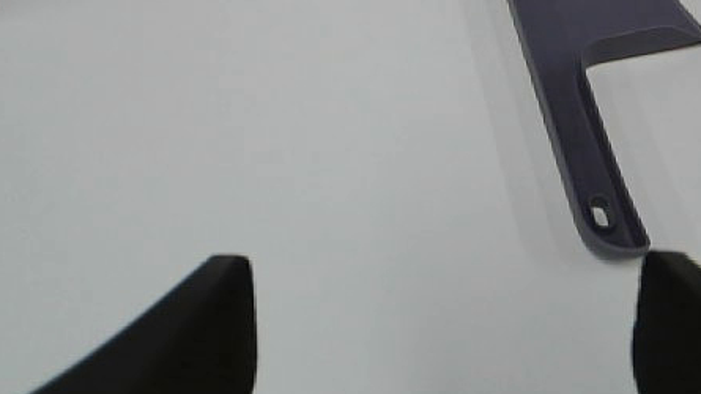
gripper pushed 30 inches where it points... still short of the dustpan near <580, 22>? Answer yes or no.
No
How far left/right must the TCP travel to sit in line with the dustpan near <580, 22>, in inches? Roughly is fine.
right: 4
